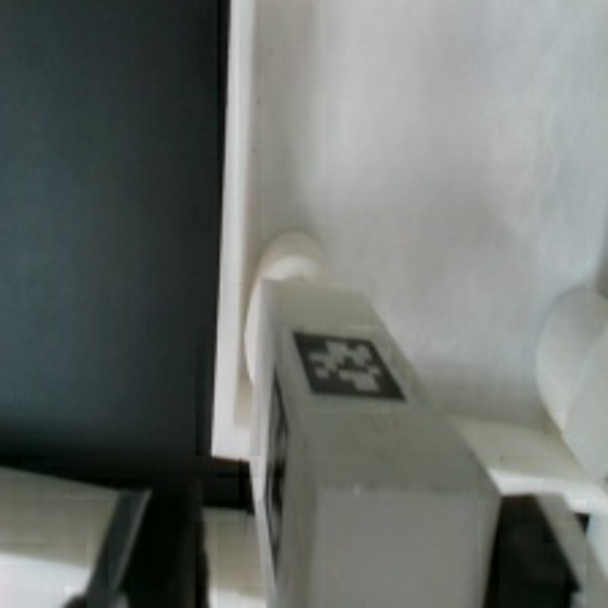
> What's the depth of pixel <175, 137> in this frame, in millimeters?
About 154 millimeters.
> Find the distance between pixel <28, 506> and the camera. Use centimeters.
About 15.9 centimeters.
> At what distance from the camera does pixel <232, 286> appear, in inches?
About 5.2 inches.
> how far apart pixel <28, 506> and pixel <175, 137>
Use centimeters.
About 9.4 centimeters.
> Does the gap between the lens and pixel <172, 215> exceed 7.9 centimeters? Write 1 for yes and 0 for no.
1
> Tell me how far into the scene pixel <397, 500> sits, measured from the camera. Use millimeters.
About 65 millimeters.
